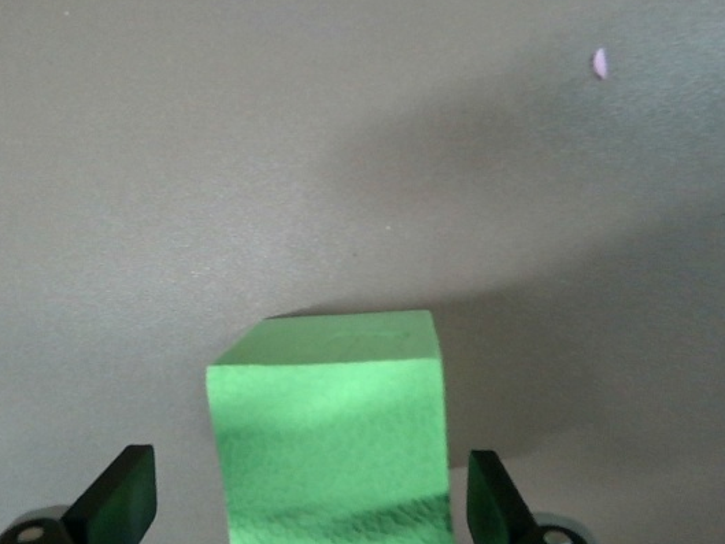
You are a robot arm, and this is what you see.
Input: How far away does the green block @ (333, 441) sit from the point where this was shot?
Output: The green block @ (333, 441) sits about 133 millimeters away.
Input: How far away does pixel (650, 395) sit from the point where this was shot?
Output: Pixel (650, 395) sits about 181 millimeters away.
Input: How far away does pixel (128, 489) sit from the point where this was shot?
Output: Pixel (128, 489) sits about 130 millimeters away.
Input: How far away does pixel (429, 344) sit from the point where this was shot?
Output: Pixel (429, 344) sits about 141 millimeters away.
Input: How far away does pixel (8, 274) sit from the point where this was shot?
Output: Pixel (8, 274) sits about 198 millimeters away.
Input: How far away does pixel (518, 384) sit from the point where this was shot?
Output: Pixel (518, 384) sits about 185 millimeters away.
